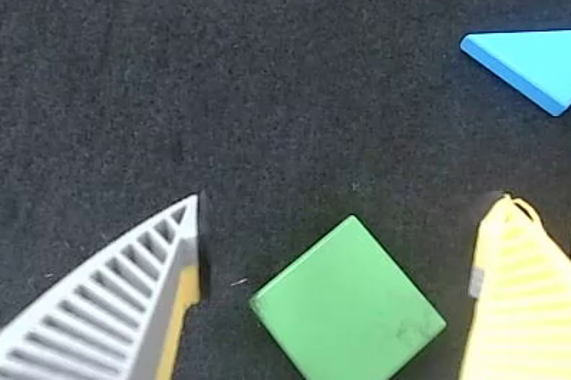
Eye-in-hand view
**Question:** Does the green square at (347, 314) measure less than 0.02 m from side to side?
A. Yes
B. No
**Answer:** B

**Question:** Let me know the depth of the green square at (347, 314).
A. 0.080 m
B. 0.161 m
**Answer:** B

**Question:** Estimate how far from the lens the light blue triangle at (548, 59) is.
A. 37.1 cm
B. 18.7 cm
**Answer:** B

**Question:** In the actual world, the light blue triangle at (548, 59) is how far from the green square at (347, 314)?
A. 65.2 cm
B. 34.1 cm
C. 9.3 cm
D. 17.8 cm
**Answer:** C

